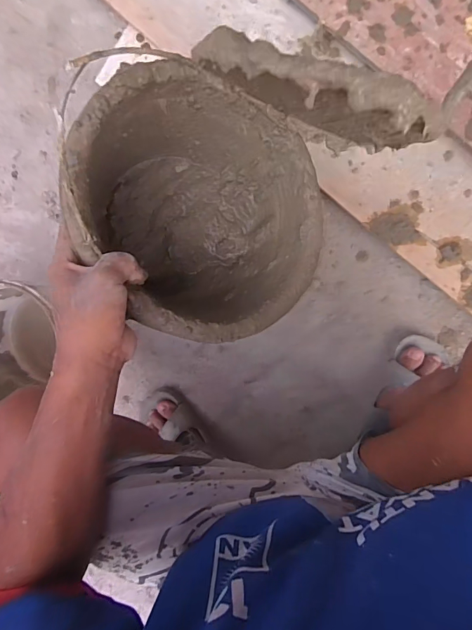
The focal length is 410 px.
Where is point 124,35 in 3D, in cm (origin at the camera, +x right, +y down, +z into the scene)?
(-15.7, -39.3, 57.3)

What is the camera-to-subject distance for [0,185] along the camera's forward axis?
0.726 metres

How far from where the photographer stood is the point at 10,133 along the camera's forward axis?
0.695 metres

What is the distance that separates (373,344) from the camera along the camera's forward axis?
631 mm

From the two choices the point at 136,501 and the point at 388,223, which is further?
the point at 388,223

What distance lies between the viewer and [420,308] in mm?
619

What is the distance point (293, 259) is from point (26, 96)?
53.7 cm

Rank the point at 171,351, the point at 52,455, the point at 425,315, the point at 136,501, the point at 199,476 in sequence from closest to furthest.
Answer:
the point at 52,455
the point at 136,501
the point at 199,476
the point at 425,315
the point at 171,351

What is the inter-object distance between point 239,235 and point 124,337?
228 mm

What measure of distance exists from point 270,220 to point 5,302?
469 mm

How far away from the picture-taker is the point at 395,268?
0.610 metres

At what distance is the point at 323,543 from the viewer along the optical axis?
296 millimetres

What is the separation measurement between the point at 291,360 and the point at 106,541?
1.285 feet

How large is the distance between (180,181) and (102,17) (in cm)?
31.0

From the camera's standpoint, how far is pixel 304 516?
35.0 cm

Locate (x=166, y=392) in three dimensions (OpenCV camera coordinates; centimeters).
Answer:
(-12.1, 13.6, 71.2)

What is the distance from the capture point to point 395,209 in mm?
543

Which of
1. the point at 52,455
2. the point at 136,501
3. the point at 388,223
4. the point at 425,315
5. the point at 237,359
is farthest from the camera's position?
the point at 237,359

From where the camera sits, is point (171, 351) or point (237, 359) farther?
point (171, 351)

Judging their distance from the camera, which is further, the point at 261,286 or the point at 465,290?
the point at 465,290

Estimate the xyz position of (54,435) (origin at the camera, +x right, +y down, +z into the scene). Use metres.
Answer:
(-0.135, 0.089, 0.302)

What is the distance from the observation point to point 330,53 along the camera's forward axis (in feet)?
1.685

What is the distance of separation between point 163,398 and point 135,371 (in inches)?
3.13
